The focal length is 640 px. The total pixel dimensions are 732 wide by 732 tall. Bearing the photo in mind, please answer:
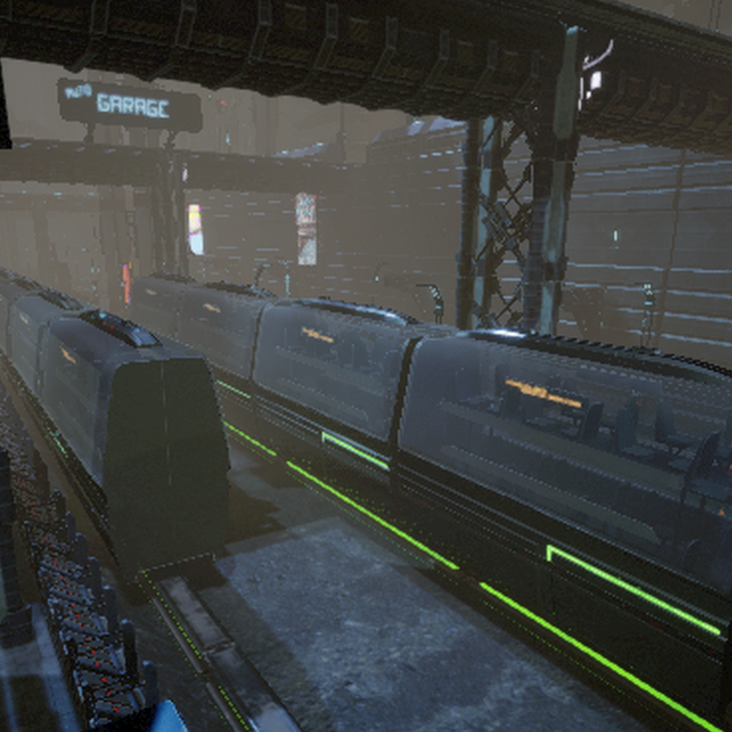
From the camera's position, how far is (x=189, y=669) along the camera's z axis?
471 inches

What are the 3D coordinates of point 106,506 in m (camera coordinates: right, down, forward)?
(-5.51, 3.01, 13.05)

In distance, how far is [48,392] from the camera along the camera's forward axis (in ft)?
62.7

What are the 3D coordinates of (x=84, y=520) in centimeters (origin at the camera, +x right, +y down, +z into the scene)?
(-829, 459, 1807)

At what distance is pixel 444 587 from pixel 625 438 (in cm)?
637

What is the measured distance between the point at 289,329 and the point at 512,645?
12.1 m

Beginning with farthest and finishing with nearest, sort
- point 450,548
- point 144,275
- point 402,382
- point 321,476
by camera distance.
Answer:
point 144,275, point 321,476, point 402,382, point 450,548

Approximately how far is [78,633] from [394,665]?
602 cm

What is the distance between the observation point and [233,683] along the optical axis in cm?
1066

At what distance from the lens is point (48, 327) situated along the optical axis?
19275mm

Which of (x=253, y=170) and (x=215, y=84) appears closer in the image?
(x=215, y=84)

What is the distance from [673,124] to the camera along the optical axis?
19.3 meters

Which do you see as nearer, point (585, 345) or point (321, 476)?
point (585, 345)

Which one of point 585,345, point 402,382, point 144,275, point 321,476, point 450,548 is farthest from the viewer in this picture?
point 144,275

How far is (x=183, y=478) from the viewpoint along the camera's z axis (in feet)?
45.1

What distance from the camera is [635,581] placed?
10435mm

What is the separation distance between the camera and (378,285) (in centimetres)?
4542

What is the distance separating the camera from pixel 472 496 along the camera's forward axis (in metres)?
13.6

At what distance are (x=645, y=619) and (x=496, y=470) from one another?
395 centimetres

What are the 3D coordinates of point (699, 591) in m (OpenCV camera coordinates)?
(5.03, 3.46, 9.60)

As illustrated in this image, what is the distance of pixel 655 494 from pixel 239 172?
37.0 meters

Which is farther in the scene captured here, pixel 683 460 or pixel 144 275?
pixel 144 275

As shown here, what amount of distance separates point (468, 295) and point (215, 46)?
10.0 m
